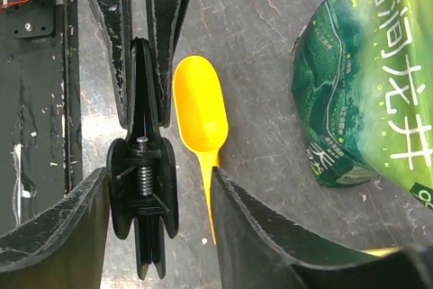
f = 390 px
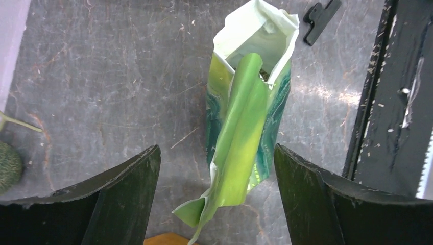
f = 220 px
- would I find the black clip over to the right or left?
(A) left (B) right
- B
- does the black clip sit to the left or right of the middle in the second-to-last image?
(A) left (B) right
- A
